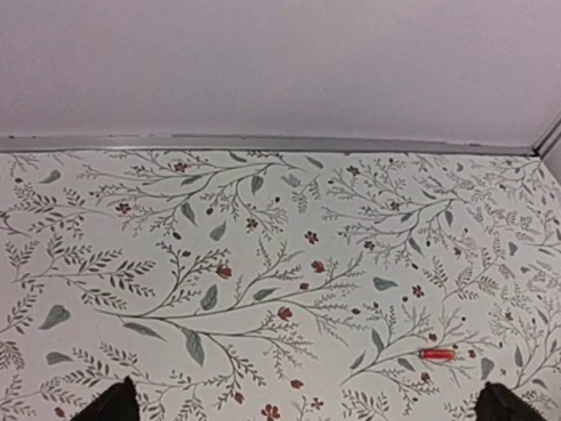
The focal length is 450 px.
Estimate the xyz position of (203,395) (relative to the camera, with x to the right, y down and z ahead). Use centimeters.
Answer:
(-6.8, 16.0, 37.0)

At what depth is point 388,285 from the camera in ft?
1.67

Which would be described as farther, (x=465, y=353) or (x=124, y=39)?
(x=465, y=353)

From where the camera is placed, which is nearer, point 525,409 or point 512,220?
point 525,409

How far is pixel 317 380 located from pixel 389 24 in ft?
1.39

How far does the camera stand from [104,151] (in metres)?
0.51

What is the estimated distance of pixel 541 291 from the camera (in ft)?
1.91

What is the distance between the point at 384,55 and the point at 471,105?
0.23 meters

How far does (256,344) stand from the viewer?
0.42 metres

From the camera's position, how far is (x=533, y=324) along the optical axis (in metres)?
0.54

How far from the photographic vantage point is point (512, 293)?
1.840 ft

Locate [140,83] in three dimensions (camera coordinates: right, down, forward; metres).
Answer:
(-0.162, -0.143, 0.491)

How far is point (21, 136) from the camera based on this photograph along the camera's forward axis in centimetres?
47.9

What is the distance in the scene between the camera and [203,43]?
1.559 feet

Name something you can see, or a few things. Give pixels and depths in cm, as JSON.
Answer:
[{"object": "loose red battery", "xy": [437, 355], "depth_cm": 46.1}]

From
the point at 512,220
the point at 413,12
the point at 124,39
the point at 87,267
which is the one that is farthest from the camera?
the point at 512,220

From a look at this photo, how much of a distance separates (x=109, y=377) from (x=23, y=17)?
13.78 inches

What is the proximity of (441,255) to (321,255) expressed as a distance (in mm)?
174
